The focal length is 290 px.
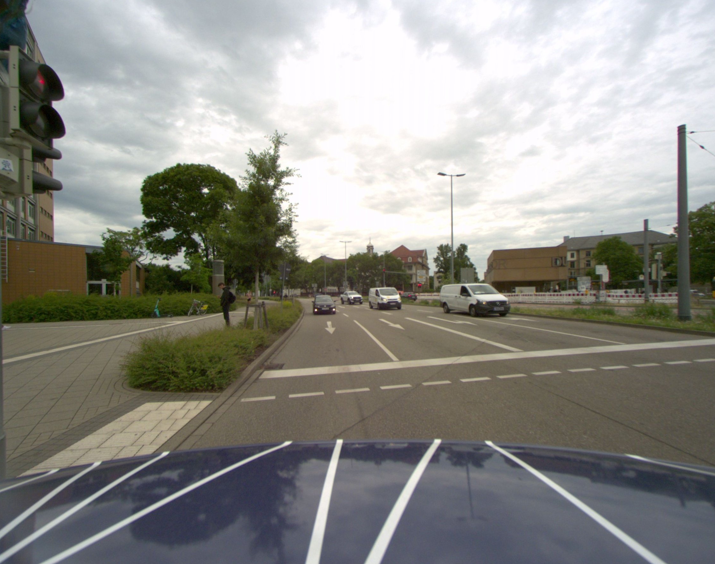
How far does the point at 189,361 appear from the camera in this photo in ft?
15.5

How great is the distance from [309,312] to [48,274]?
1881 cm

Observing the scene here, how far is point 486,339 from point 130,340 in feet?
38.0

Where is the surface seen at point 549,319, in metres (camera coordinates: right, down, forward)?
(9.03, 1.78, 14.21)

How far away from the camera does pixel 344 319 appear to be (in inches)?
673

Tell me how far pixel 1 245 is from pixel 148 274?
2395 centimetres

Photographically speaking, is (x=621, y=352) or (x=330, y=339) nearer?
(x=621, y=352)

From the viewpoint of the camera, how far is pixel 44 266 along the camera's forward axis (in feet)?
62.3

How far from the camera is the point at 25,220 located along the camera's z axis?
116ft

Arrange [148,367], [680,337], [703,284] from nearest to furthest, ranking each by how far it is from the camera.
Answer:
[148,367], [680,337], [703,284]

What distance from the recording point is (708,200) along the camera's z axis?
68.5m

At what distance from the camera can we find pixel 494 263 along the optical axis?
45.0 metres

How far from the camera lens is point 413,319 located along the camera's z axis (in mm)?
15893

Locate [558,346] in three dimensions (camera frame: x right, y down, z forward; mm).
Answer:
(5274, 1709, 7909)

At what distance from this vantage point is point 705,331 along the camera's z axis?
29.2 feet

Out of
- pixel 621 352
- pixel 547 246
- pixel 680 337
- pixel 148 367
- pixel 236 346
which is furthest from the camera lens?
pixel 547 246

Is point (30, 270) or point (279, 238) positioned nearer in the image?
point (279, 238)

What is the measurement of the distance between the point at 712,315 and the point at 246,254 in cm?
1666

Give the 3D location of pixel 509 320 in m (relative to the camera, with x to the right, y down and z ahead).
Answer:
(7.05, 1.85, 13.92)

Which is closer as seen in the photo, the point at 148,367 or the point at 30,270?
the point at 148,367

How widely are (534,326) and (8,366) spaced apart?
51.4 feet

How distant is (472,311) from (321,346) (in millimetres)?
10390

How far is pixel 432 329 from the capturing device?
11.9m
